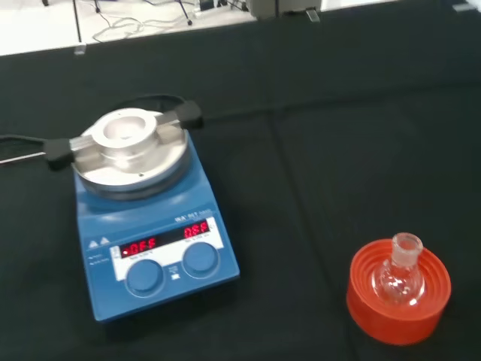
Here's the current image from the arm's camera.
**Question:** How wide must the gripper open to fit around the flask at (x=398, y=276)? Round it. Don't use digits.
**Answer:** Four centimetres

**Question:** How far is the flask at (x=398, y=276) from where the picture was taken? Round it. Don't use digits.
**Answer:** Forty-four centimetres

